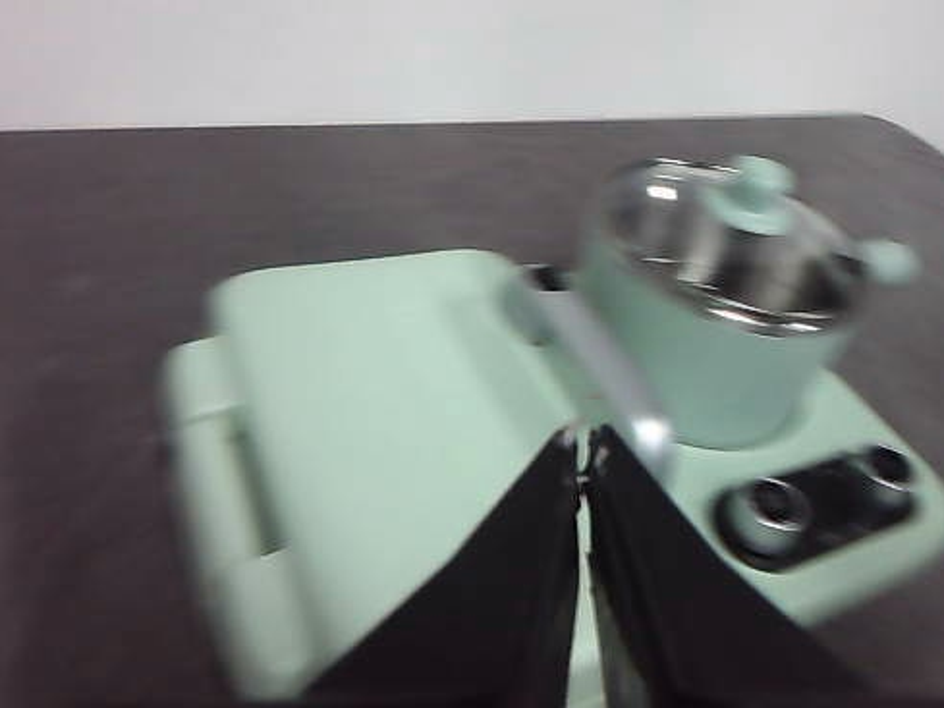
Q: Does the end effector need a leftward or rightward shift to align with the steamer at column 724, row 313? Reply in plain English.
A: Relative to my fingers, the steamer at column 724, row 313 is on my right.
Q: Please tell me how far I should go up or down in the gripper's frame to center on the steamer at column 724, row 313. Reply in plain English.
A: The gripper's vertical error to the steamer at column 724, row 313, expressed in its own frame, is 0.107 m down.
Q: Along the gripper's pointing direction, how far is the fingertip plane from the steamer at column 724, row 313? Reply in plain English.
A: For the fingertips to be even with the steamer at column 724, row 313, the arm must advance 0.279 m.
